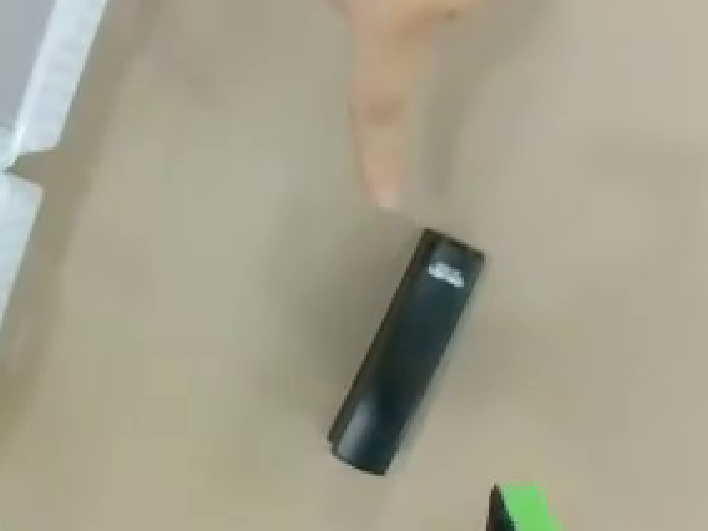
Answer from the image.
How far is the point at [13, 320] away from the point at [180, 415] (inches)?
I'd say 4 in.
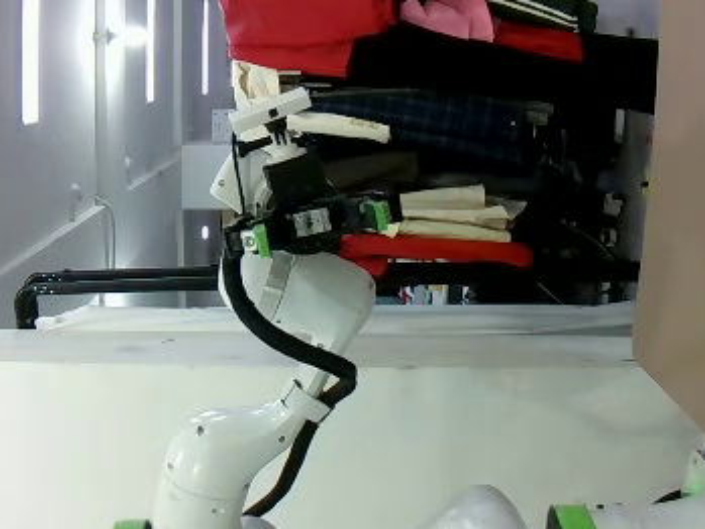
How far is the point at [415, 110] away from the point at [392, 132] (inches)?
I'd say 3 in.
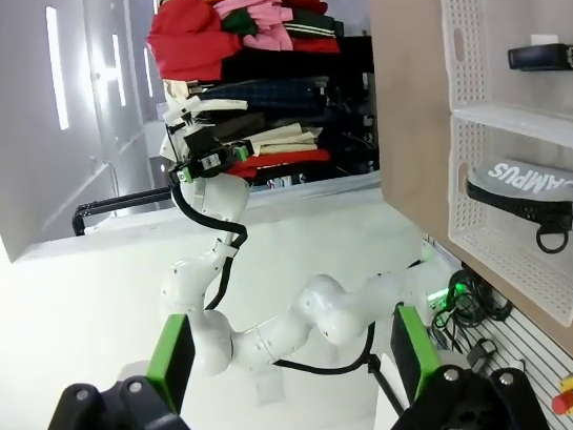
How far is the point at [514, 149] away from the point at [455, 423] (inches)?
I'd say 21 in.
